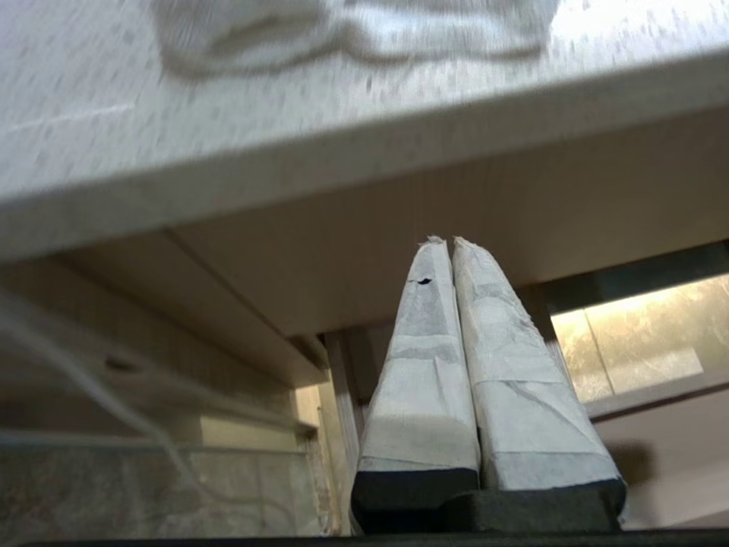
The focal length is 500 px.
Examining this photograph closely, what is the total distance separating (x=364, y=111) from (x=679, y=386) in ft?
2.005

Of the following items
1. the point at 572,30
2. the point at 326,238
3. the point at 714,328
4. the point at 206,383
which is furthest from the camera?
the point at 714,328

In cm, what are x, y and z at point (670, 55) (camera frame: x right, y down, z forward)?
(11.5, -8.2, 17.7)

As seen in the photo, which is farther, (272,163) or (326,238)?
(326,238)

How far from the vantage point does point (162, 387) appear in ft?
1.259

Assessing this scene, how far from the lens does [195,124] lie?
0.585 ft

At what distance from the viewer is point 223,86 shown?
183 millimetres

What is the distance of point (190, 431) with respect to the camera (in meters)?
0.464

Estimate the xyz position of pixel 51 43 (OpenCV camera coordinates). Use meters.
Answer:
(-0.118, -0.087, 0.198)

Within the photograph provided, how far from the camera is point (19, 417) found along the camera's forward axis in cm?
28.0

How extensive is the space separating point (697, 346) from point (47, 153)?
3.617 ft

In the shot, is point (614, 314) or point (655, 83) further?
point (614, 314)

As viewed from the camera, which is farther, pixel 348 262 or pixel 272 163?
pixel 348 262

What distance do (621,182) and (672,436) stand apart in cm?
49.8

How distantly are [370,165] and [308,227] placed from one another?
0.105 m

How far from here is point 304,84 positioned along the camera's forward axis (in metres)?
0.180

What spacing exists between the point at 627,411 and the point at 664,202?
0.397 meters

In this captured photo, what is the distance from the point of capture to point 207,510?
0.467m

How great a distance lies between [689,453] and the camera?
25.32 inches

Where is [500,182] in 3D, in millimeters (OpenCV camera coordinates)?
(84, -56, 300)

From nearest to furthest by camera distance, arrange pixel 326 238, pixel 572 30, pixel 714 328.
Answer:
pixel 572 30
pixel 326 238
pixel 714 328

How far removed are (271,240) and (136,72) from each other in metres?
0.135

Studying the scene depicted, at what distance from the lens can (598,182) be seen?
32.6 cm
